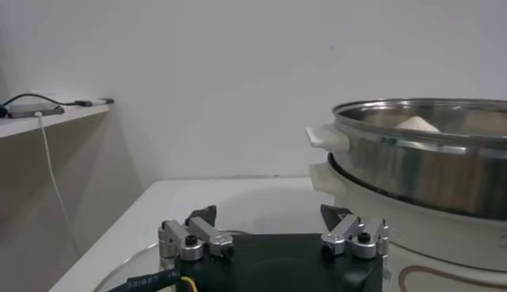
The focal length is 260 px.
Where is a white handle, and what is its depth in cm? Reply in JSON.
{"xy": [326, 138], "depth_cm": 31.9}
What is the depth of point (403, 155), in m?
0.249
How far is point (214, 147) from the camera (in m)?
0.682
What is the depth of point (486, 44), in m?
0.589
